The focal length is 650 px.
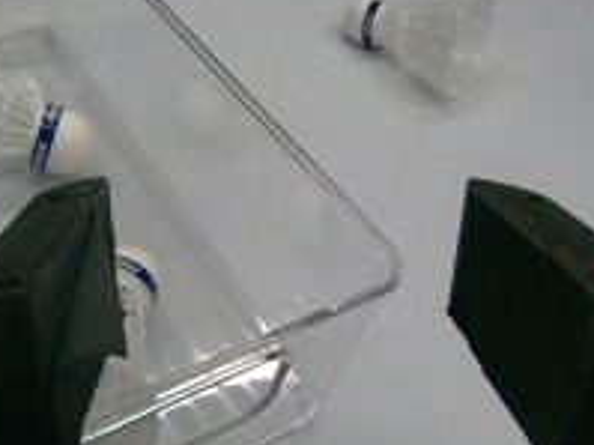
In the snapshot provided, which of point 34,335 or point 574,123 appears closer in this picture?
point 34,335

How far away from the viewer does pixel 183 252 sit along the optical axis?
25.3cm

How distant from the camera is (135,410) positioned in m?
0.131

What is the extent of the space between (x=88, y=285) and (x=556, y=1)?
19.81 inches

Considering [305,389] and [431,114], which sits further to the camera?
[431,114]

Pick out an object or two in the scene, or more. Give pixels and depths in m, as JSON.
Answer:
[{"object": "tray wall", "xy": [338, 249], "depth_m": 0.185}]

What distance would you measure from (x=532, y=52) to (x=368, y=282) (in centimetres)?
32.5

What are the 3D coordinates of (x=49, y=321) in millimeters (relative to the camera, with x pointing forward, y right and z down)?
(79, -31, 12)

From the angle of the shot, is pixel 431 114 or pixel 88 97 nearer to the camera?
pixel 88 97

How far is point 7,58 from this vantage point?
314 mm

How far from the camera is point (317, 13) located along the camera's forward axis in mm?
417

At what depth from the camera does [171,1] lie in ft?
1.274

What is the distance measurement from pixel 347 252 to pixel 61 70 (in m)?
0.206

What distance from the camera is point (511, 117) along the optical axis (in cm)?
38.1

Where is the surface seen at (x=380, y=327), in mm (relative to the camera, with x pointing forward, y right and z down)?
(251, 32, 41)

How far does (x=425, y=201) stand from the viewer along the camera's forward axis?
0.311 meters

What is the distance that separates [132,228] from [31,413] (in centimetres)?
18.3

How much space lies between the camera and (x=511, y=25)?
46.6 cm
